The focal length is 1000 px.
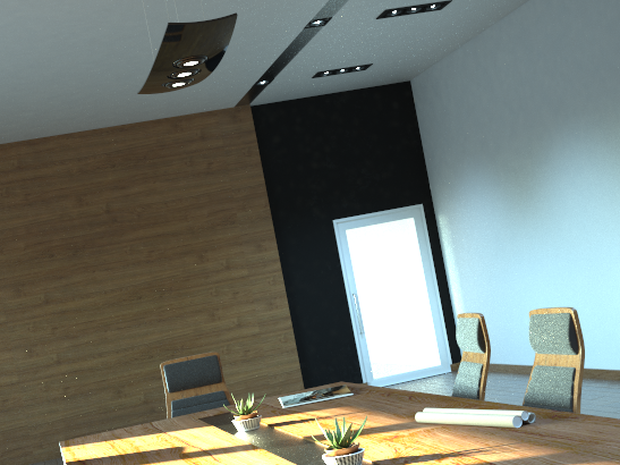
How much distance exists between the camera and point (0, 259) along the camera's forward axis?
1139 centimetres

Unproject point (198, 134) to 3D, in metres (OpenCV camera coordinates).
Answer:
(-1.34, -1.17, 12.20)

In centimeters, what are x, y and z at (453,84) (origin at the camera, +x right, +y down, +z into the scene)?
(163, -167, 1199)

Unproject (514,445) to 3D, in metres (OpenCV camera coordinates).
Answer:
(0.66, 0.69, 3.26)

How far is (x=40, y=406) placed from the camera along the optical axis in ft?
37.2

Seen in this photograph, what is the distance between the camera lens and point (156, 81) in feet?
16.1

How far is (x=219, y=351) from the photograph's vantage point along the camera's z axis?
11984mm

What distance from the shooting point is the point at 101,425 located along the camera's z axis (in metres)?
11.5

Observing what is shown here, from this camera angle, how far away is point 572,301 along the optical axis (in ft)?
33.6

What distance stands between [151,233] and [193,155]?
3.49 feet

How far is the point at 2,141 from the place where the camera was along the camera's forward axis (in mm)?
11401

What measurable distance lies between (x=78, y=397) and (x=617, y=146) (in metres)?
6.40

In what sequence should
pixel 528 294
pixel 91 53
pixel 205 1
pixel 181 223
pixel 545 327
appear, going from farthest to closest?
pixel 181 223 > pixel 528 294 > pixel 91 53 > pixel 205 1 > pixel 545 327

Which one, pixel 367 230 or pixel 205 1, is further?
pixel 367 230

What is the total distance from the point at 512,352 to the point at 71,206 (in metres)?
5.36

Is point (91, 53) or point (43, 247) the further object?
point (43, 247)

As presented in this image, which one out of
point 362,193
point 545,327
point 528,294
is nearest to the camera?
point 545,327

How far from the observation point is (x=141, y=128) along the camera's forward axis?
12005 millimetres

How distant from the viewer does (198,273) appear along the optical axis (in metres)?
12.0

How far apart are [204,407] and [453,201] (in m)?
6.71

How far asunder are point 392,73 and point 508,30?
2.00 m

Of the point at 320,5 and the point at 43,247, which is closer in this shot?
the point at 320,5

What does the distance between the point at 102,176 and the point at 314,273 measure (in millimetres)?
2853
